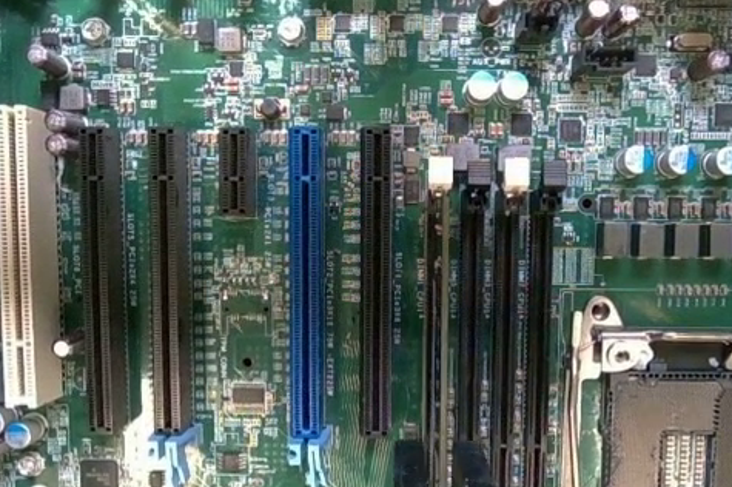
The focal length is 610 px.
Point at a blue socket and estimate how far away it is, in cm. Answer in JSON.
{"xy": [305, 282], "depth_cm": 17.6}
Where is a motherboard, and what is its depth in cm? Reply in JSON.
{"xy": [251, 310], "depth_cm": 18.3}
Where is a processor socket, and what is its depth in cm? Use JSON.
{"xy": [684, 433], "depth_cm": 18.4}
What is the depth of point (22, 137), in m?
0.166
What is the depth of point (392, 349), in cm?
18.4
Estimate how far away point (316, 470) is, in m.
0.174
